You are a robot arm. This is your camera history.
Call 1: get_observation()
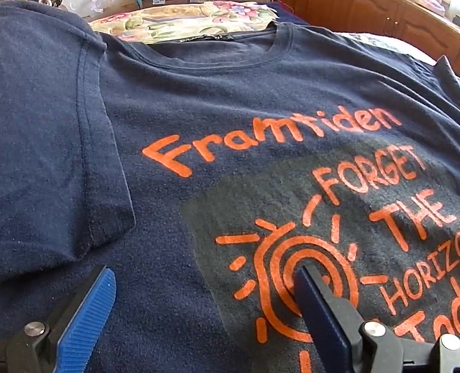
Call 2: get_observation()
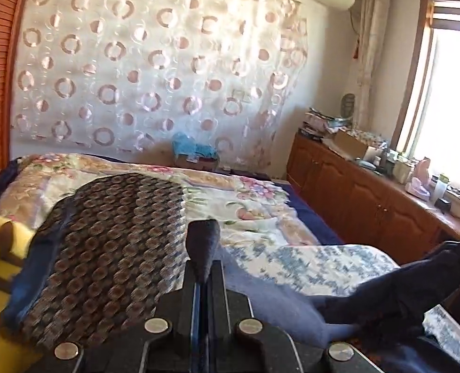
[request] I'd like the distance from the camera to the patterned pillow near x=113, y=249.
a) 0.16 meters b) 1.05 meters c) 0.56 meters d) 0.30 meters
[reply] d
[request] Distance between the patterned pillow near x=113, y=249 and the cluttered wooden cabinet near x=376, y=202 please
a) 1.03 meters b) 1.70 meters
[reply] b
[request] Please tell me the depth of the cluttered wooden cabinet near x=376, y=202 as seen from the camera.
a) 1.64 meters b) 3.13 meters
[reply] a
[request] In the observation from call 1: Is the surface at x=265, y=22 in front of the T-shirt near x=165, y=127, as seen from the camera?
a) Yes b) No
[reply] b
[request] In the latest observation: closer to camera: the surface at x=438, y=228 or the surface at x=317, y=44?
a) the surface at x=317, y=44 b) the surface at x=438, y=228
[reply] b
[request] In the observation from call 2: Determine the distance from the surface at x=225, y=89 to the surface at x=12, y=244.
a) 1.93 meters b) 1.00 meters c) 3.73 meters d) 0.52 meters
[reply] a
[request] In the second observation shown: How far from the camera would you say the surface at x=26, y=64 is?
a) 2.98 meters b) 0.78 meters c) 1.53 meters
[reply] c
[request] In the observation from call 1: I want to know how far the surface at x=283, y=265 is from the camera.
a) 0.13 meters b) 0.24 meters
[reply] a
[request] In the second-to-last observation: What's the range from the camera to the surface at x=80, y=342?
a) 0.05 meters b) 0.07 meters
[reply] b
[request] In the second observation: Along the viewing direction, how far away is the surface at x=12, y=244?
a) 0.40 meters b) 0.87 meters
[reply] a
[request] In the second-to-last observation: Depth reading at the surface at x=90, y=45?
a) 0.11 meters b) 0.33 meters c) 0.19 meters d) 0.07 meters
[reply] c
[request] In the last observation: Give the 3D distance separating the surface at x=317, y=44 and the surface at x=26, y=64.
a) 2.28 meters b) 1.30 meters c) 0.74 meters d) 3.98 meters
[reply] a
